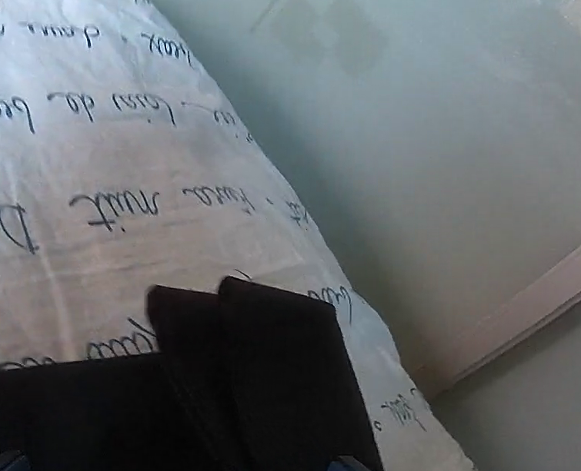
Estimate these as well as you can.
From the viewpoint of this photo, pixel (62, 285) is 8 in away.
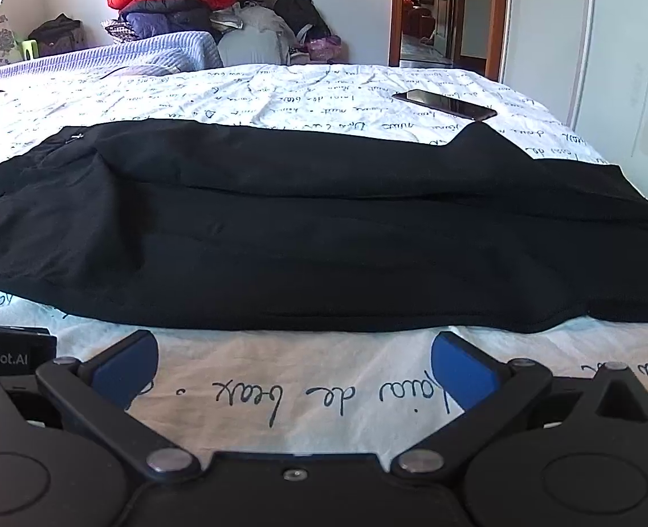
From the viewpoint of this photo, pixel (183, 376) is 8 in away.
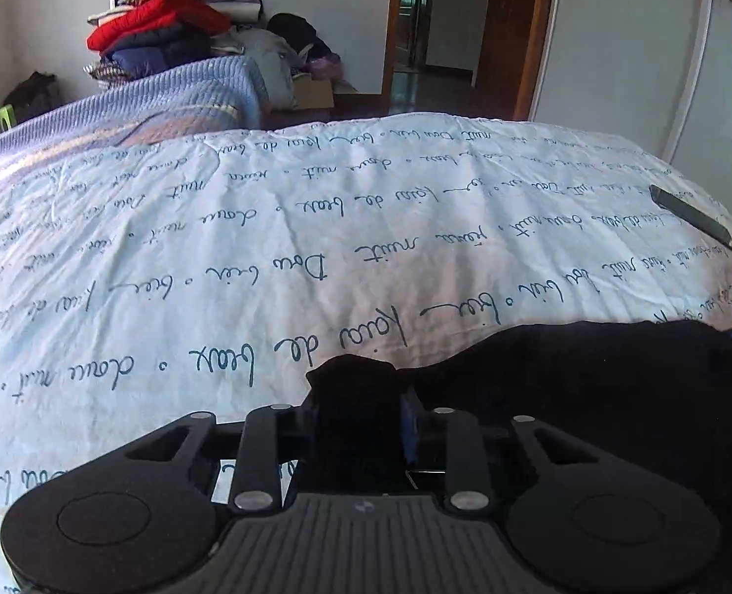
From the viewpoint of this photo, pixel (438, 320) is 8 in away.
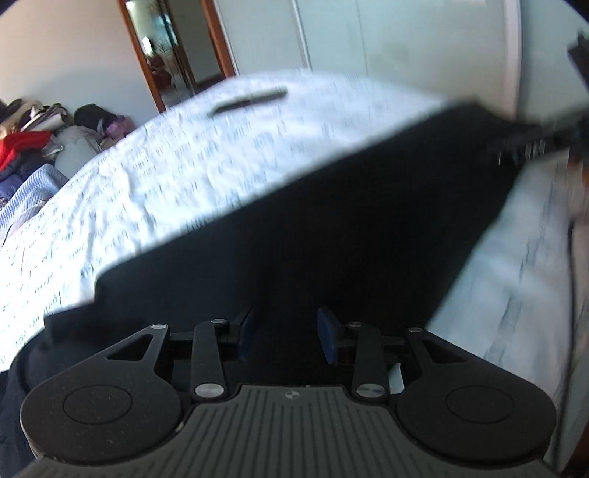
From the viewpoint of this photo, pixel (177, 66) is 129 in away.
